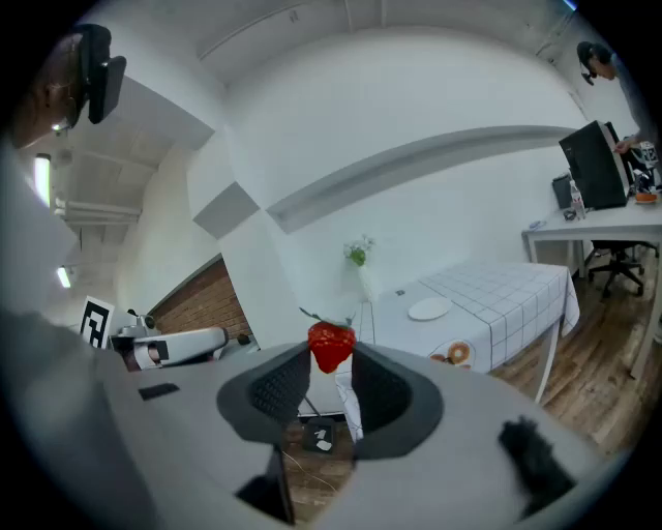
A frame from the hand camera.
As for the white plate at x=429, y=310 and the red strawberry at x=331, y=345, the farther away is the white plate.
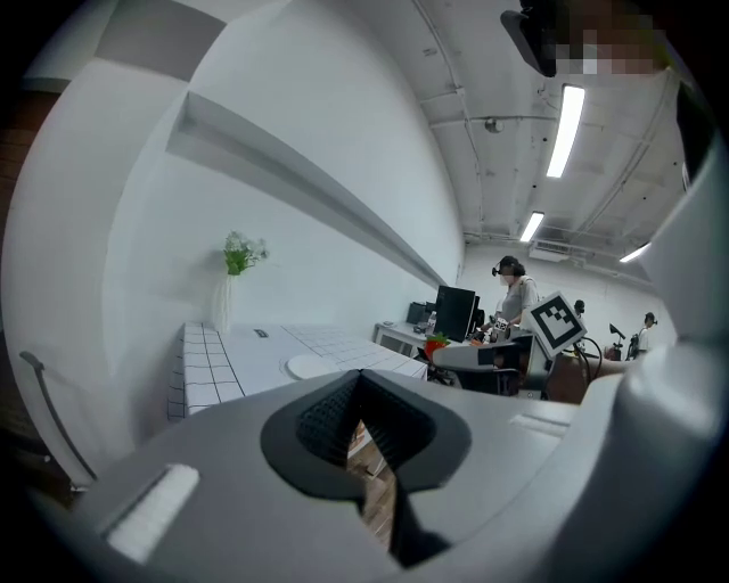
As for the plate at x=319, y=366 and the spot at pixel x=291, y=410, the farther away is the plate at x=319, y=366.
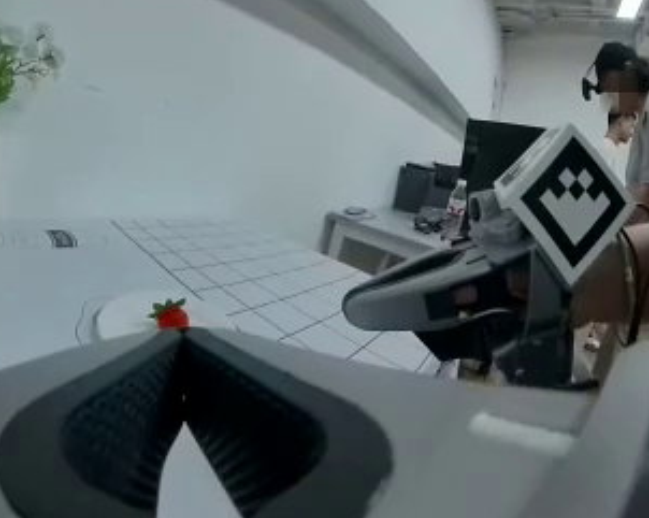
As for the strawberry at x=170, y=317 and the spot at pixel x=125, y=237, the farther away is the spot at pixel x=125, y=237.
